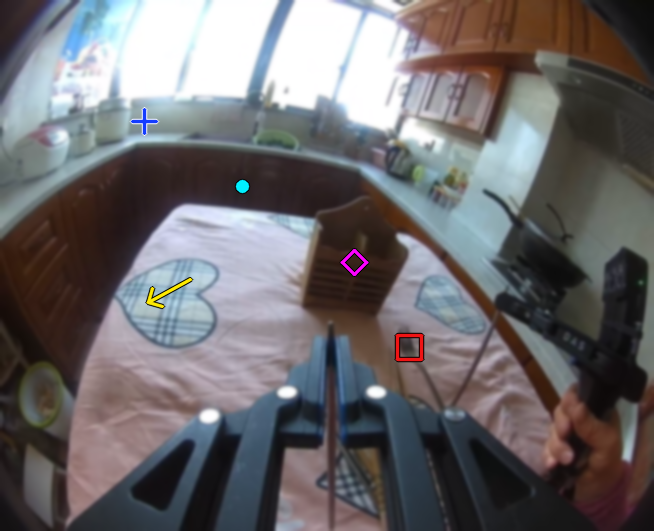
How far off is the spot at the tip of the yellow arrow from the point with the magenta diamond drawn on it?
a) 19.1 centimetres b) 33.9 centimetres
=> b
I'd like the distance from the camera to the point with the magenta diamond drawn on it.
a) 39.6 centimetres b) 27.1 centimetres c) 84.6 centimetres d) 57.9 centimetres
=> a
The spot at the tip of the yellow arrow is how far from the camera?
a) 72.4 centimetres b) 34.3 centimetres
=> b
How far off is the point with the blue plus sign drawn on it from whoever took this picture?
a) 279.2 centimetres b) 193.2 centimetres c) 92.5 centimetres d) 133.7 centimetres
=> d
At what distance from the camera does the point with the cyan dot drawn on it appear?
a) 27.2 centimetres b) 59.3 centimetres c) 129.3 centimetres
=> c
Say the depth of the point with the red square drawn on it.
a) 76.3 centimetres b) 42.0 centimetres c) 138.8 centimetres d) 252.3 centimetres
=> b
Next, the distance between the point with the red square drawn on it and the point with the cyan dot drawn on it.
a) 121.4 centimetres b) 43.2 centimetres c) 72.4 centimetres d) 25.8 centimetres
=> a
